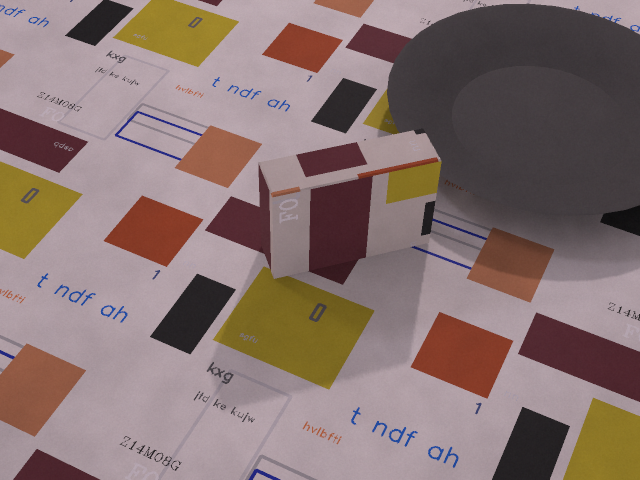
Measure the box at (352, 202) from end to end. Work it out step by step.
True size ≈ 9.3 cm
Edge pixels: (260, 221), (437, 185)
Size in pixels = √((437 - 260)² + (221 - 185)²) = 181 px
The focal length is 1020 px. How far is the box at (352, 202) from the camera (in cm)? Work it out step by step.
Depth = focal length × true size / size in pixels = 1020 × 9.3 / 181 = 52.4 cm
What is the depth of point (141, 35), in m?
0.668
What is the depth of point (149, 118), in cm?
61.5
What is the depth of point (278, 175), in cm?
49.6
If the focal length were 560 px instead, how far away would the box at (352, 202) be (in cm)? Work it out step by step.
Depth = focal length × true size / size in pixels = 560 × 9.3 / 181 = 28.8 cm
